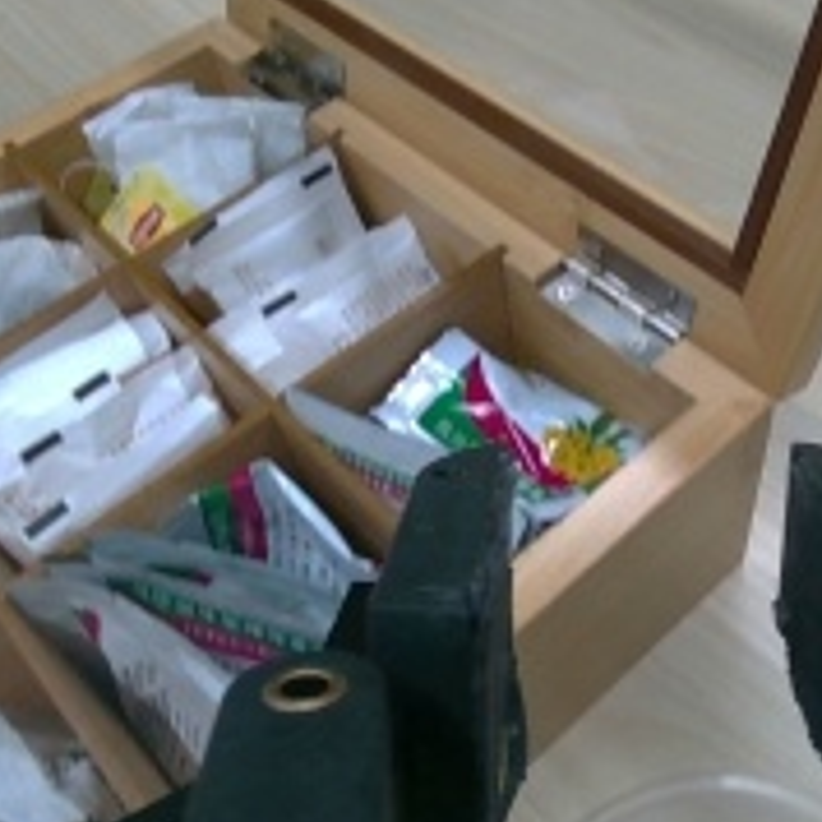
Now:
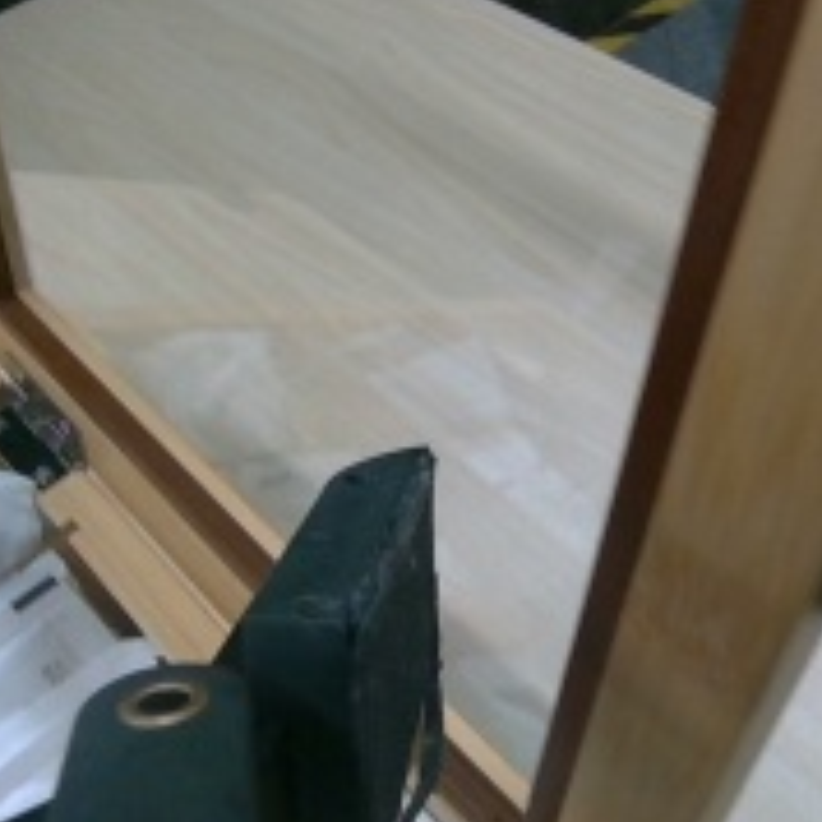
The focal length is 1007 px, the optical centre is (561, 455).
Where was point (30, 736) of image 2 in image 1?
[320, 270]
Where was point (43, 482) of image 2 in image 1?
[312, 105]
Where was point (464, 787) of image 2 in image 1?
[681, 240]
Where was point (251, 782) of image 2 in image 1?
on the gripper
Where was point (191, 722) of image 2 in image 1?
on the gripper
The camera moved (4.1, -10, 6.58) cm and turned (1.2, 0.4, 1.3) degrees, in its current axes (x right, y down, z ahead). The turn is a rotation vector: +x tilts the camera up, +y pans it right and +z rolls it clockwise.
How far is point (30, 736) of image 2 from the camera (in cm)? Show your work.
Same point in image 1: (320, 270)
Lens distortion: small
With the camera's turn undone = (320, 270) rotated by (-1.2, -0.4, -1.3) degrees = (310, 297)
Parallax in y = 297 − 736 = -439 px
Pixels from centre = 297 − 455 = -158 px
Depth = (focal length × move down − pixels from centre × move ahead) ÷ parallax = (1007 × (-10) − (-158) × 6.58) ÷ (-439) = (-10070 − (-1039.64)) ÷ (-439) = -9030.36 ÷ (-439) = 20.6 cm
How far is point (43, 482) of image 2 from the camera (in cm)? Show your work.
Same point in image 1: (312, 105)
Lens distortion: small
With the camera's turn undone = (312, 105) rotated by (-1.2, -0.4, -1.3) degrees = (299, 134)
Parallax in y = 134 − 482 = -348 px
Pixels from centre = 134 − 455 = -321 px
Depth = (focal length × move down − pixels from centre × move ahead) ÷ parallax = (1007 × (-10) − (-321) × 6.58) ÷ (-348) = (-10070 − (-2112.18)) ÷ (-348) = -7957.82 ÷ (-348) = 22.9 cm
